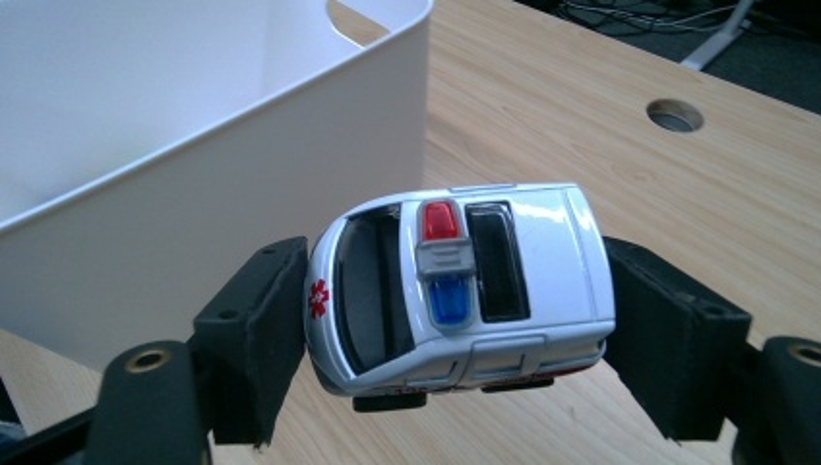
Operator: How wide does the small white toy police car seen at (459, 285) measure? Answer in a sentence.
Robot: For the small white toy police car seen at (459, 285), the width is 1.5 inches.
Operator: In the real world, how long is the small white toy police car seen at (459, 285)? Answer in a sentence.
Robot: The longest measurement of the small white toy police car seen at (459, 285) is around 2.4 inches.
